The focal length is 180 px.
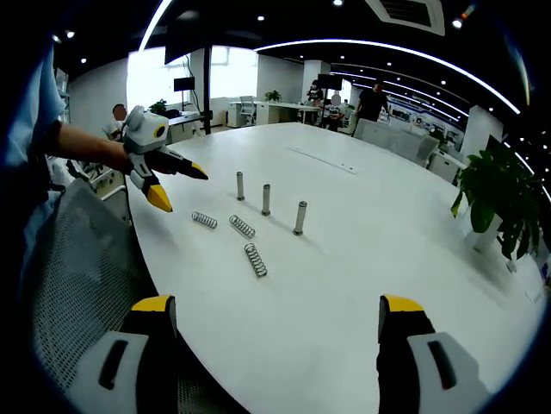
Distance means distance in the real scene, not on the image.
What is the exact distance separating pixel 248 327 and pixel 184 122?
1.031m

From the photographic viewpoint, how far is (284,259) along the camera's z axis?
0.253 meters

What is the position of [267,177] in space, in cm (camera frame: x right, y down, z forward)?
(-2.9, -9.3, 45.5)

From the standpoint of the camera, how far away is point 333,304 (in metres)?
0.197

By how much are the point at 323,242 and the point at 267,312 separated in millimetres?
145

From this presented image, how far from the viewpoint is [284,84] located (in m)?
4.912

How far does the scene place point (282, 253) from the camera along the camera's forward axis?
0.859 feet

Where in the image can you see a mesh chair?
(78, 268)

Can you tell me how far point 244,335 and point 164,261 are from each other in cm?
15.7

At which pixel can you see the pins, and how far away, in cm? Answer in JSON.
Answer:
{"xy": [265, 198], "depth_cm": 31.2}

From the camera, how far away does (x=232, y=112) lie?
13.496ft

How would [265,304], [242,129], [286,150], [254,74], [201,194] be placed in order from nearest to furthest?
[265,304]
[201,194]
[286,150]
[242,129]
[254,74]

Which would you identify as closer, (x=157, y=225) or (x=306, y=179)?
(x=157, y=225)

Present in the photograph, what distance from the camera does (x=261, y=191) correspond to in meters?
0.396

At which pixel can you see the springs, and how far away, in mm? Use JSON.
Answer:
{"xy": [242, 226], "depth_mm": 293}

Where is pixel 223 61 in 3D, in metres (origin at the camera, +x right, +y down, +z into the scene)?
(-1.457, -4.007, 3.376)

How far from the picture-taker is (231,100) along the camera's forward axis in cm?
421.2

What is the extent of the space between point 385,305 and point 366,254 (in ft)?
0.647

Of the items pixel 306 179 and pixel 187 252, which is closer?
pixel 187 252

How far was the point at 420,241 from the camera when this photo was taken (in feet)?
0.957
